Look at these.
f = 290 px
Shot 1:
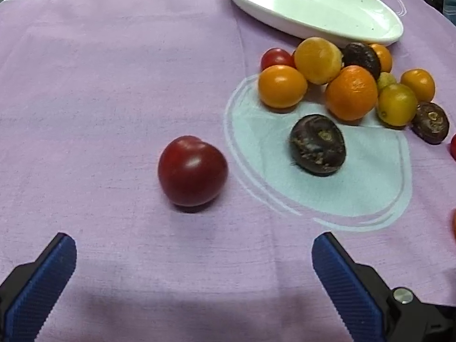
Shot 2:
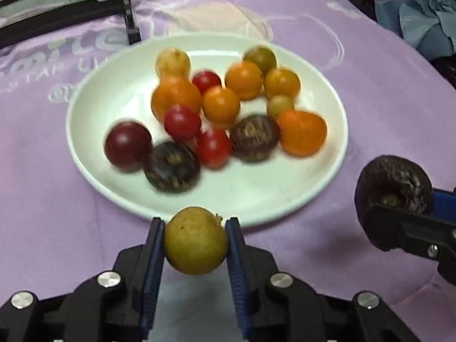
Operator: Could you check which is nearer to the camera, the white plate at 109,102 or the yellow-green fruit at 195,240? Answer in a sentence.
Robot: It's the yellow-green fruit.
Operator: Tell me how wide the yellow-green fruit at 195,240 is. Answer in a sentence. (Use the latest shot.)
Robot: I'd put it at 1.0 inches.
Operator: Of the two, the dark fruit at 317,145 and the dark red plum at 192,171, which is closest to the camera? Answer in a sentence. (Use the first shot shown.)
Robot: That would be the dark red plum.
